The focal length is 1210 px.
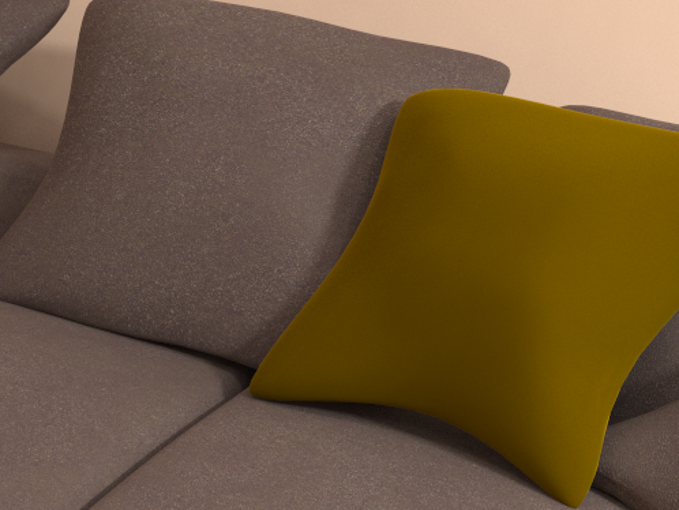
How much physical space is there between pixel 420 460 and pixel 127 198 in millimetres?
676

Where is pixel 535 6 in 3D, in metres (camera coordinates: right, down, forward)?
(0.39, -0.49, 2.45)

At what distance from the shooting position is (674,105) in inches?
95.3

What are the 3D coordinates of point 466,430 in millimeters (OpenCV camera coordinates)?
(167, 230, 1585)

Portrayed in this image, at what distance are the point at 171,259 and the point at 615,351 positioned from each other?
720mm

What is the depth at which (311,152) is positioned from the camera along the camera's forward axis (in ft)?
6.24

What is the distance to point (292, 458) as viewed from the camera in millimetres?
1501

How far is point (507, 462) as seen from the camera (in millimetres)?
1599

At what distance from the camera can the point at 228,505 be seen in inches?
52.4

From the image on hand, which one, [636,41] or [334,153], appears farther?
[636,41]

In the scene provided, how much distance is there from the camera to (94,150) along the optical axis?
200cm

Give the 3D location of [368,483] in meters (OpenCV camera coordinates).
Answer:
(0.04, 0.28, 1.45)

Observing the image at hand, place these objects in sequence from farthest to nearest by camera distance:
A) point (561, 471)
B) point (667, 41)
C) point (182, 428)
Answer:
point (667, 41) > point (182, 428) > point (561, 471)

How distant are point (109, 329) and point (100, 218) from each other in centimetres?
18

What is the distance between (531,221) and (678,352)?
310 mm

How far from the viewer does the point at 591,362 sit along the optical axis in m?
1.52

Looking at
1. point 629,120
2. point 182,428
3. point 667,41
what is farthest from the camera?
point 667,41

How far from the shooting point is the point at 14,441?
1393mm

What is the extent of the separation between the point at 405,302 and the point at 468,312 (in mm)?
102

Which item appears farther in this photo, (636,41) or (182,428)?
(636,41)

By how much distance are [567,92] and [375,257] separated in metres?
0.92

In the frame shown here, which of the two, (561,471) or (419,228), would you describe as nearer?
(561,471)

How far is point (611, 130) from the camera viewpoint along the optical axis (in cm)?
173
